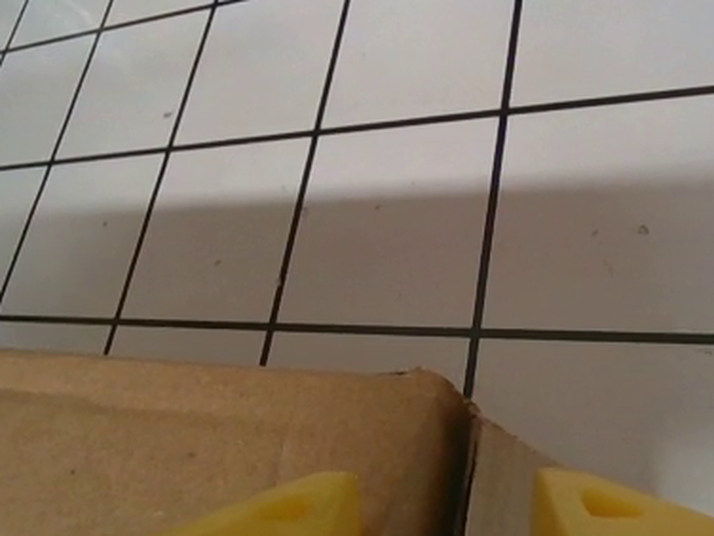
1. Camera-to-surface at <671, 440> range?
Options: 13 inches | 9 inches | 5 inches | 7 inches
9 inches
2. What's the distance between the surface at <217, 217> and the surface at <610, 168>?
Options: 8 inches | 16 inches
8 inches
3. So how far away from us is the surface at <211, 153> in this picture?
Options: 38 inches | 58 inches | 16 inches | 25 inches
16 inches
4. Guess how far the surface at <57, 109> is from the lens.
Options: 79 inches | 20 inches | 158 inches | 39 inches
20 inches
